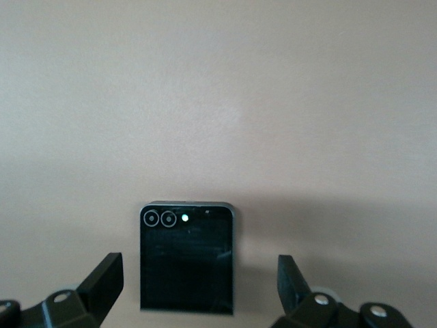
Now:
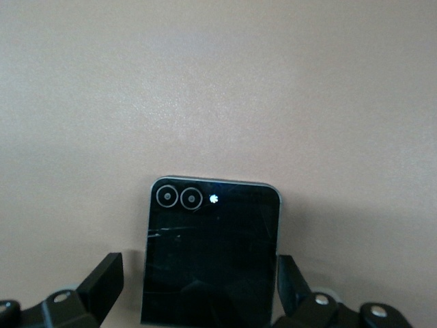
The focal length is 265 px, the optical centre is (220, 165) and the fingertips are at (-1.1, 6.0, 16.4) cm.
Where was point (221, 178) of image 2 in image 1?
[191, 201]
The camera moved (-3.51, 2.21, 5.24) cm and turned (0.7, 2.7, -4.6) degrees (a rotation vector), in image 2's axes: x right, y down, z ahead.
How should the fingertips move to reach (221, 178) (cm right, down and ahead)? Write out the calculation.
In image 1: (191, 201)
Lens distortion: small
Corrected for the turn = (191, 201) rotated by (-0.7, -2.7, 4.6) degrees = (175, 202)
Parallax in x = 175 − 221 = -46 px
Pixels from centre = 175 − 220 = -45 px
Depth = (focal length × move right − pixels from centre × move ahead) / parallax = (265 × (-3.51) − (-45) × 5.24) / (-46) = (-930.15 − (-235.8)) / (-46) = -694.35 / (-46) = 15.1 cm
Right of the camera = (x − centre x) × depth / focal length = (221 − 220) × 15.1 / 265 = 0.1 cm
Down from the camera = (y − centre y) × depth / focal length = (178 − 165) × 15.1 / 265 = 0.7 cm
From the fingertips = (right, down, depth) − fingertips = (0.1, 0.7, 15.1) − (-1.1, 6.0, 16.4) = (1.2, -5.3, -1.3) cm
If I closed now, would that point be between the fingertips? no
